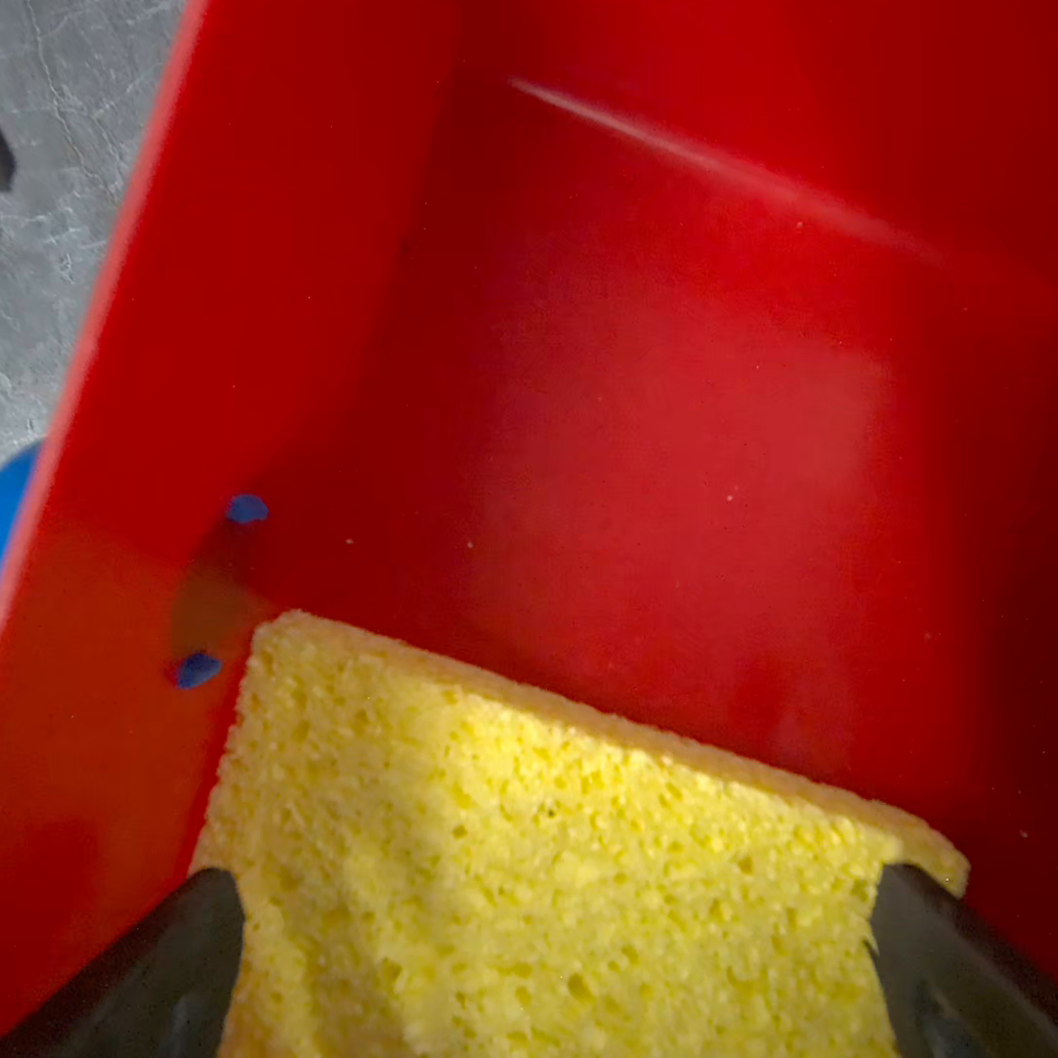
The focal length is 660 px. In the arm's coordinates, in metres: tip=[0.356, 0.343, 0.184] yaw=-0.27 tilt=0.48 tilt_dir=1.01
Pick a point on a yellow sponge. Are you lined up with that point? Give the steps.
Yellow sponge: pixel (562, 907)
Going straight down, the gripper lands at: (550, 842)
Error right in the image ~ 0.003 m
Error up in the image ~ -0.010 m
Image right, in the arm's axes = (cos(yaw), sin(yaw)) = (cos(-0.27), sin(-0.27)) = (0.964, -0.267)
Image up, in the arm's axes = (-sin(yaw), cos(yaw)) = (0.267, 0.964)
Move = error right * image right + error up * image up = 0.003 * (0.964, -0.267) + (-0.010) * (0.267, 0.964) = (0.000, -0.010) m
Goal = tip + move = (0.356, 0.343) + (0.000, -0.010) = (0.356, 0.333) m
Distance to move = sqrt(0.000**2 + (-0.010)**2) = 0.010 m
Lined up (within 0.02 m)? 0.010 < 0.02, so yes
